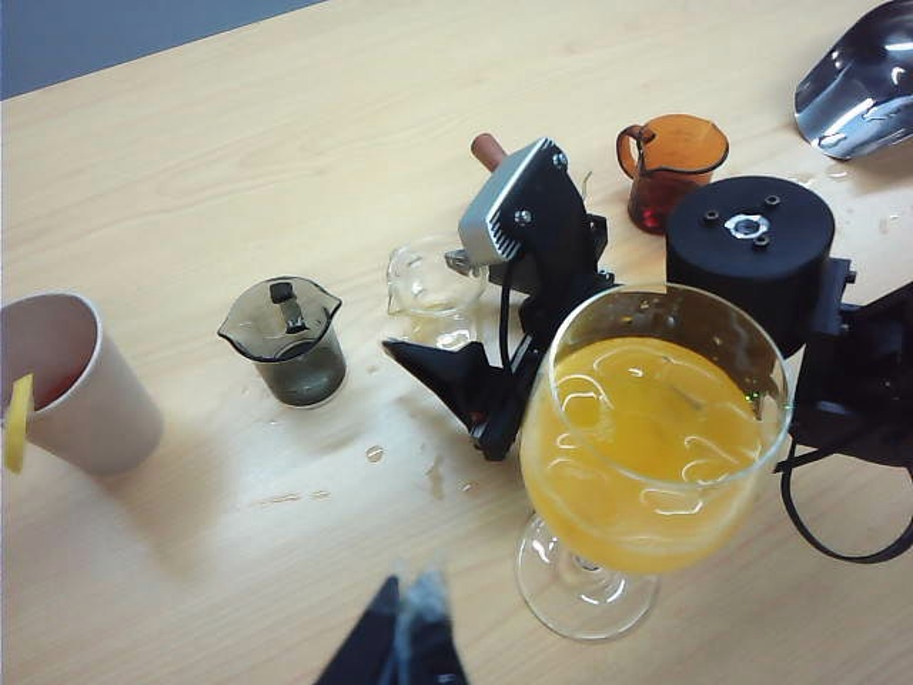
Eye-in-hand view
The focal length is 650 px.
- For someone facing the lens head-on, which arm, left or right, could reach the cup without crossing their body? Return JSON.
- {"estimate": "left"}
- Suppose the cup gets nudged to the left in the picture; would it end up more centred? Return JSON.
- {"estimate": "yes"}
- In the OpenGL convention, where the camera looks down the negative z axis, which object has the more negative z value, the orange juice or the cup? Return JSON.
- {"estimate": "the cup"}
- Should a person facing the camera turn right to look at the orange juice? Return JSON.
- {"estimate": "no"}
- Does a band rising from the image's bottom edge touch the orange juice before it touches the cup? Return JSON.
- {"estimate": "yes"}
- To drag the orange juice away from the centre of the photo, which way should it be pulled, left or right? Return JSON.
- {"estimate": "right"}
